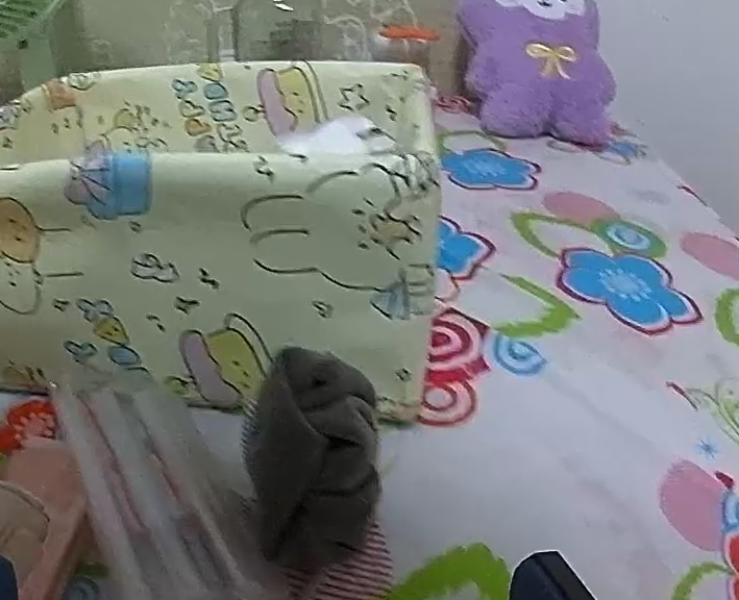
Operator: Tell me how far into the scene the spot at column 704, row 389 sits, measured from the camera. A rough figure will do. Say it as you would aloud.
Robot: Twenty-five centimetres
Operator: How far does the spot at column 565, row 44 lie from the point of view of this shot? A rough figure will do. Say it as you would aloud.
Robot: Fifty-two centimetres
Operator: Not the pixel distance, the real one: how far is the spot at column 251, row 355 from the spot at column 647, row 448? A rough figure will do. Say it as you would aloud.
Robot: Fifteen centimetres
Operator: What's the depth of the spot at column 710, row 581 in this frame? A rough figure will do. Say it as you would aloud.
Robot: Seventeen centimetres
